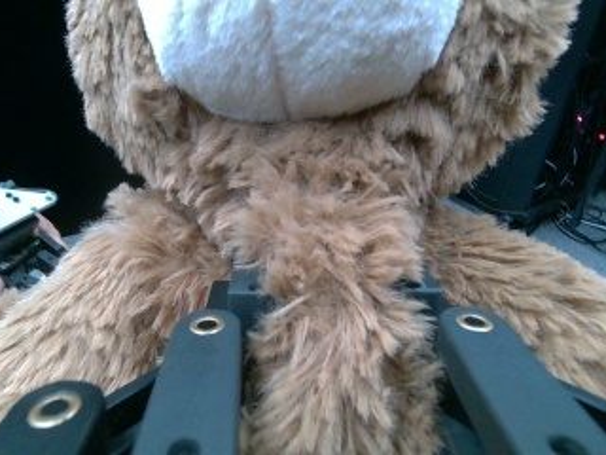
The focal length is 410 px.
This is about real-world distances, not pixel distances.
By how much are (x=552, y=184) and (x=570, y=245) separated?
0.263 metres

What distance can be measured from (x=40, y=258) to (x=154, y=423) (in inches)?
14.70

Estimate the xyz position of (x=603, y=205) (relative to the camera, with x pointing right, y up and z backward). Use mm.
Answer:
(1386, 101, -1972)

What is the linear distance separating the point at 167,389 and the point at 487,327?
54mm

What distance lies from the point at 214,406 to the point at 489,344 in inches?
1.74

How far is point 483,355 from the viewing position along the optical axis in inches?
2.56

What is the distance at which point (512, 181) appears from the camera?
1.680 meters

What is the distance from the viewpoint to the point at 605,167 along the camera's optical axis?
5.573 ft

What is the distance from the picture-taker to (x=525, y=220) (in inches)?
68.35

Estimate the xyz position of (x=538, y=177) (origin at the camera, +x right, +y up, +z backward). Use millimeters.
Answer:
(948, 203, -1706)

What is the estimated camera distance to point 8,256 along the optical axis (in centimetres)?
33.4

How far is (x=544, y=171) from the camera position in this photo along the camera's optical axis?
68.46 inches

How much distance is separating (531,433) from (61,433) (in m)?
0.058

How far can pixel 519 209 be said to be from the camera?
171.3cm

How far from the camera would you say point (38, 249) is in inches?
14.06

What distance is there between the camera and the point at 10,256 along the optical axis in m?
0.336

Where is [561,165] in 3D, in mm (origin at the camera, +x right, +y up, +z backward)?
(1077, 257, -1772)
